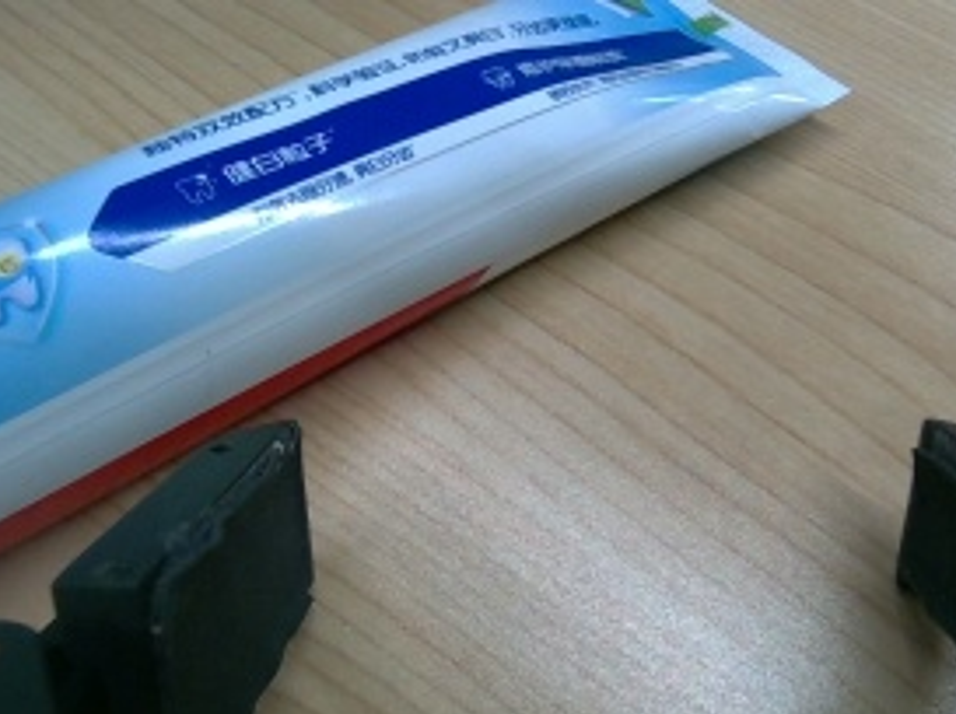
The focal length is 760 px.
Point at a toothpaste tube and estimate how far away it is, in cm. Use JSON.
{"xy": [36, 348], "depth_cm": 8.8}
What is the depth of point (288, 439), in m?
0.09
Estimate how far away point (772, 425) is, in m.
0.12
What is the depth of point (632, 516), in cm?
10.8
